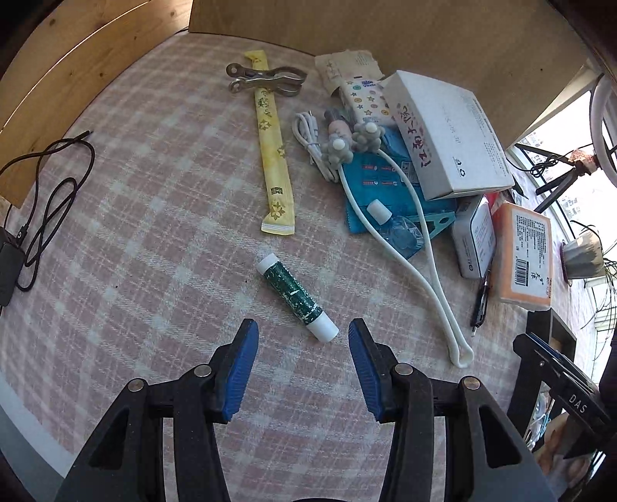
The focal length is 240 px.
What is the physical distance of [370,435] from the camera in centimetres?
15.2

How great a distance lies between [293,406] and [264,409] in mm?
21

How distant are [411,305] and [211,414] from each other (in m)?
0.172

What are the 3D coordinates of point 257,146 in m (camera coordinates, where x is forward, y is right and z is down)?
(0.181, -0.042, -0.098)

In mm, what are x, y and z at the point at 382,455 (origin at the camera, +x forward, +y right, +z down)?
(148, 65, 166)

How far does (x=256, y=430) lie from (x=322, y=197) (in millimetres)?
185

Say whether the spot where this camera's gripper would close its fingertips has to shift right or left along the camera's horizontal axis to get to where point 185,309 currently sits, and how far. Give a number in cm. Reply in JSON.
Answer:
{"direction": "left", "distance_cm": 8.2}

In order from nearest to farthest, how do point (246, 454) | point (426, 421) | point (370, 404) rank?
point (426, 421) → point (370, 404) → point (246, 454)

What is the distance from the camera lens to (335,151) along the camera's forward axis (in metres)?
0.175

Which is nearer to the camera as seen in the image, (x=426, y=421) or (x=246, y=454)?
(x=426, y=421)

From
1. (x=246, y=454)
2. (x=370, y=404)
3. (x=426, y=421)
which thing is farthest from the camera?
(x=246, y=454)

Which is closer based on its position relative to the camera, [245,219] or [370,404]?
[370,404]

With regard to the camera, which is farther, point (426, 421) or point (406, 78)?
point (406, 78)

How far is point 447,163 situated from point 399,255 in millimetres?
88

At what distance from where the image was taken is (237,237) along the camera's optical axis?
162 mm

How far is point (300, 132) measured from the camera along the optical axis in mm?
191

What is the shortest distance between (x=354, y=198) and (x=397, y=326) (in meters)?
0.108

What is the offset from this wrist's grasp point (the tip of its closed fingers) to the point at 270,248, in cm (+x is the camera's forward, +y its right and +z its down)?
(3.7, -2.5, -4.5)

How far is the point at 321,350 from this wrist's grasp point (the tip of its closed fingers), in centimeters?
4.2

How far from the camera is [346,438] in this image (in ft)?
0.485

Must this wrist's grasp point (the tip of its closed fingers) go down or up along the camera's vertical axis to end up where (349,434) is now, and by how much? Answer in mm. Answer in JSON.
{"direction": "down", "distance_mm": 99}

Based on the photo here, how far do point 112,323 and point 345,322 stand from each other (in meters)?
0.175

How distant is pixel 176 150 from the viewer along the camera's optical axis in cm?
16.2

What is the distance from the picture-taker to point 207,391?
7.0 centimetres

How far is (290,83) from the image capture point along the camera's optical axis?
0.637 feet

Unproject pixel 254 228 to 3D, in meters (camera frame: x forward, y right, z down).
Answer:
(0.167, -0.038, -0.025)

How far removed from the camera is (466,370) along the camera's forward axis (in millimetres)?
186
